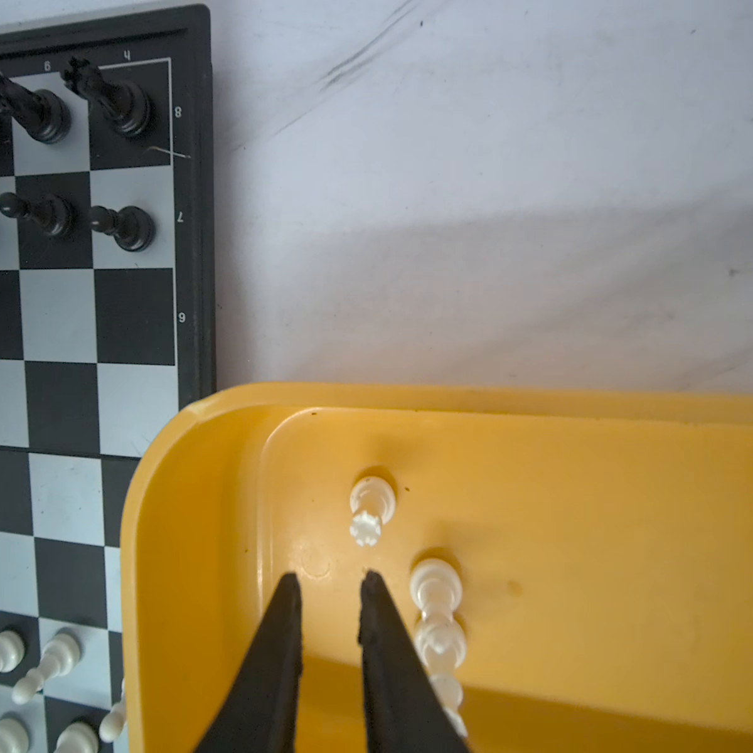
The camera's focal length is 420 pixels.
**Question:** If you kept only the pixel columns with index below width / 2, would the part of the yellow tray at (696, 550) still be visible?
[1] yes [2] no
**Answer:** [2] no

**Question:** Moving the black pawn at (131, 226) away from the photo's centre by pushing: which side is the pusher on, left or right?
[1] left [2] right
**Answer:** [2] right

